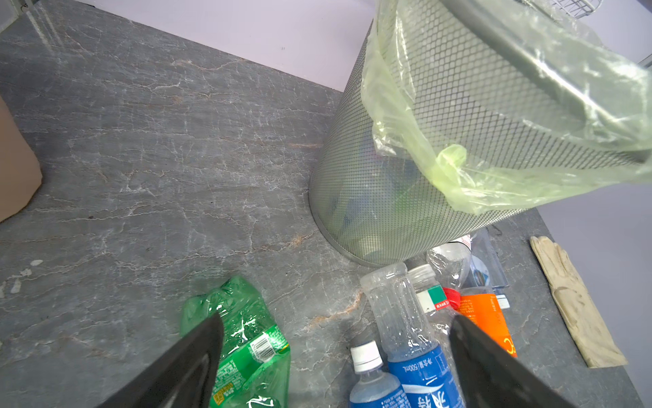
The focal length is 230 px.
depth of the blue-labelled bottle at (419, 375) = 246 millimeters
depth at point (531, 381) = 61 millimeters
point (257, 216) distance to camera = 322 millimeters
